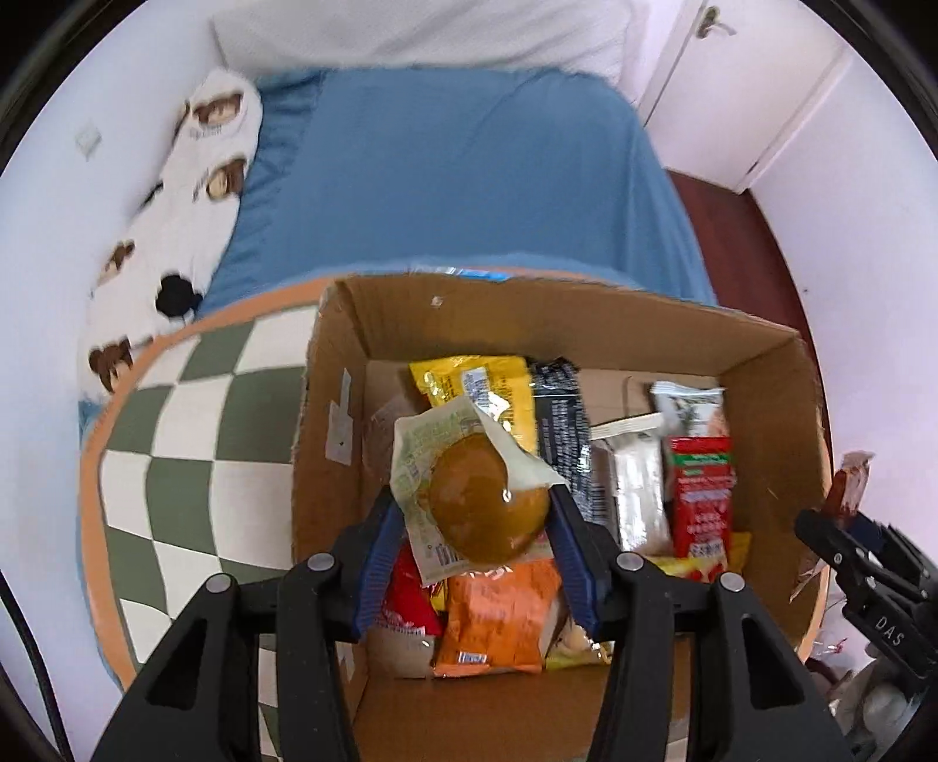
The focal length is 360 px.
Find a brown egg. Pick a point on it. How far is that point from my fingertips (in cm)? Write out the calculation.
Where the fingertips would meet: pixel (469, 490), depth ≈ 13.1 cm
Brown egg: pixel (490, 525), depth ≈ 9.6 cm
Ahead = object depth − fingertip depth = 9.6 − 13.1 = -3.5 cm
Right of the fingertips ≈ 0.6 cm
Down from the fingertips ≈ 0.1 cm
Distance = √(ahead² + right² + down²) = √((-3.5)² + 0.6² + 0.1²) = 3.6 cm
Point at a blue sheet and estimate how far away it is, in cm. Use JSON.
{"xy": [376, 170], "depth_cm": 71.4}
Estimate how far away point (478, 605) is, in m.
0.18
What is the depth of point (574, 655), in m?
0.20
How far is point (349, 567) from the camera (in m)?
0.07
